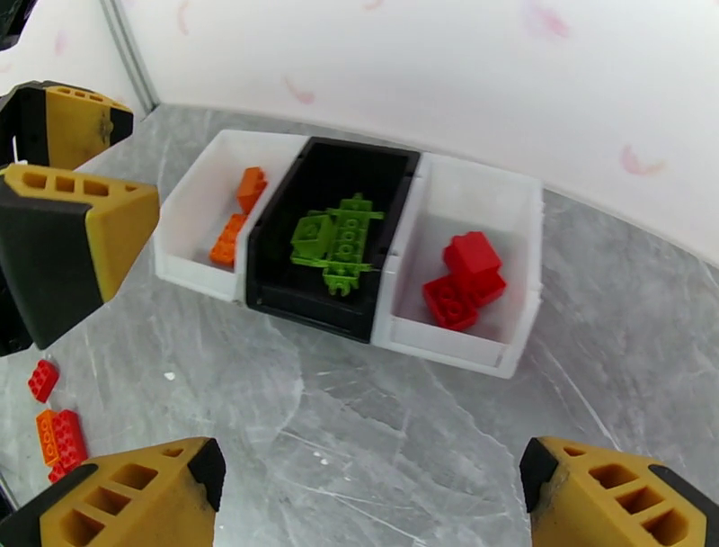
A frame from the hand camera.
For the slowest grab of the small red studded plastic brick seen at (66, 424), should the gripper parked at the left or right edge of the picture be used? right
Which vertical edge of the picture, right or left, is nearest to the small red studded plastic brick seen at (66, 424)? left
